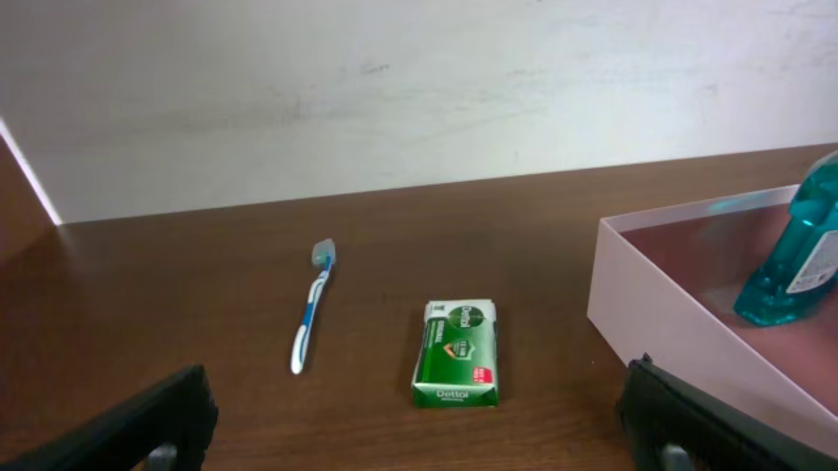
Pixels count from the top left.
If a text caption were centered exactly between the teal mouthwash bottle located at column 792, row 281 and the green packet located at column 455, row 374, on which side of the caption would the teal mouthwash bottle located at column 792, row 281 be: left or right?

Right.

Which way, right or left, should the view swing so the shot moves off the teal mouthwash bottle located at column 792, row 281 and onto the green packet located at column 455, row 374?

Left.

